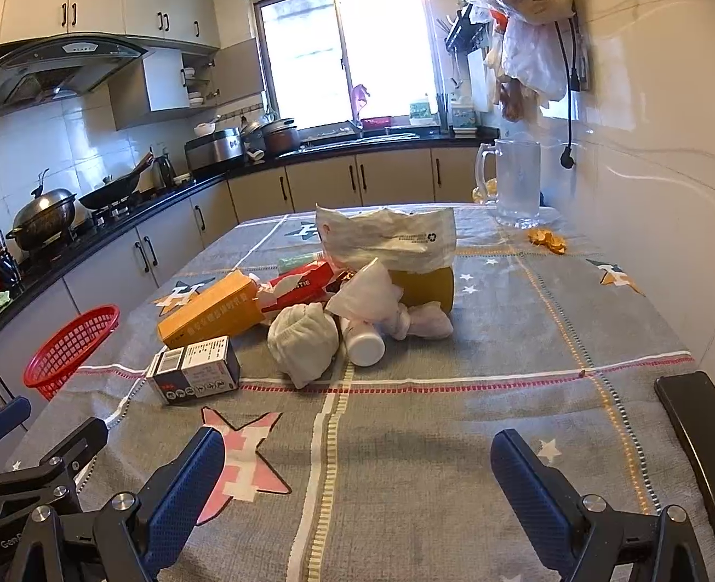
Need the farther of point 594,279 and point 568,119 from the camera. Tell me briefly.

Point 568,119 is the more distant one.

Point 454,189 — depth? Tell me briefly.

It's roughly 61.8 in from the lens.

am i right that point 550,474 is further from camera than point 519,297
(Y/N)

N

Measure how far point 442,132 and point 568,119 are from each other. Tell me briefly.

My estimate is 52.1 in.

What depth would a depth sensor at the camera report for point 442,132? Tell me briefly.

The camera is 72.4 in from point 442,132.

What's the camera depth reading for point 160,236? Tell me briefly.

I'd say 47.7 in.

Length of the straight line joining point 519,297 and point 594,279? Tell me briefly.

roughly 5.0 in

Checking: how far is point 160,236 from point 454,189? Tell me briefly.

My estimate is 53.5 in.

